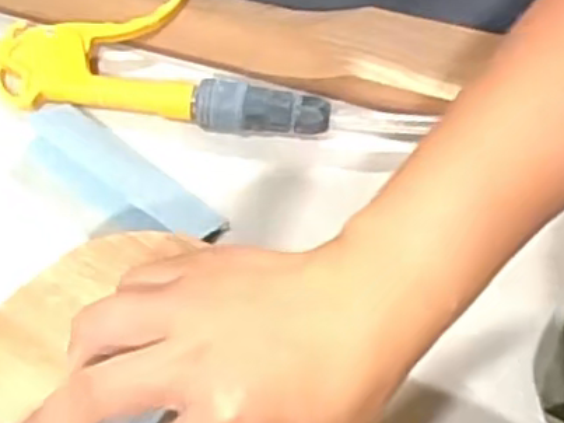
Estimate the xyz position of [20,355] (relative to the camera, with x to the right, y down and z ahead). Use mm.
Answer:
(-107, 59, 358)

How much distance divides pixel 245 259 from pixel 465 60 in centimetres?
24.1

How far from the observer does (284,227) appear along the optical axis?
1.588 feet

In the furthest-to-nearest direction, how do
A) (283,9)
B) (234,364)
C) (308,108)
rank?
(283,9)
(308,108)
(234,364)

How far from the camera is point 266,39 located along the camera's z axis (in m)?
0.519

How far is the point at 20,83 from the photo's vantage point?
499 mm

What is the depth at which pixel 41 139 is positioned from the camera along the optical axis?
487 millimetres

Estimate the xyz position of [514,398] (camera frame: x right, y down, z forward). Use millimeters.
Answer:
(109, 88, 436)

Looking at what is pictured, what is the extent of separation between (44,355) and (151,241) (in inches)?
2.67

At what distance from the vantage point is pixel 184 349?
0.985ft

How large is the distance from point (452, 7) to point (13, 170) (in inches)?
10.62

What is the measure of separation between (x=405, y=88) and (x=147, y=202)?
0.523 ft

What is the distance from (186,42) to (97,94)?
6.7 centimetres

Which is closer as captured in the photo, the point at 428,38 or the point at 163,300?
the point at 163,300

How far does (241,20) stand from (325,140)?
0.297 ft

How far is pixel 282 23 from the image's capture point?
1.719 ft

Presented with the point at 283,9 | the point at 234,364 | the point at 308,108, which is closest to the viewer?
the point at 234,364

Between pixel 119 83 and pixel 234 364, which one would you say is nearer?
pixel 234 364

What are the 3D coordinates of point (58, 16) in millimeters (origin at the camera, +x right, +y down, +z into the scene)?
(-138, -121, 533)

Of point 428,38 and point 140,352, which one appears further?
point 428,38

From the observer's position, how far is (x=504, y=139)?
320mm

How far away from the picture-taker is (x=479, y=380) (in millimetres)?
442

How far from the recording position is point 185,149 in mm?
496
